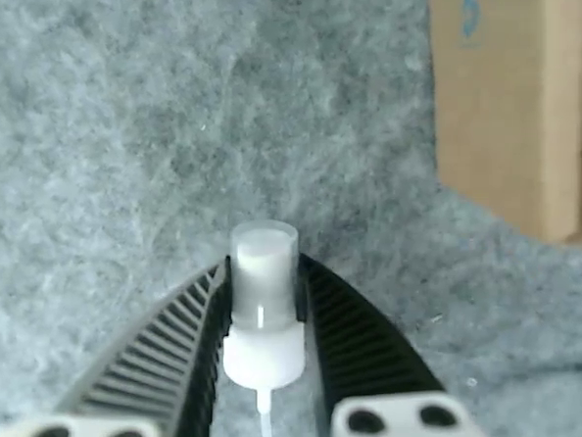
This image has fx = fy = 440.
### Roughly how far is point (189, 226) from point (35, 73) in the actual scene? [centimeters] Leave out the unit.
5.8

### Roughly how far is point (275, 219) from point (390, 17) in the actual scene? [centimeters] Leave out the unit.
6.2

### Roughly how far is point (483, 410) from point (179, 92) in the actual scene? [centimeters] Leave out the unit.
13.4

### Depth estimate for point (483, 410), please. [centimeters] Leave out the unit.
14.2

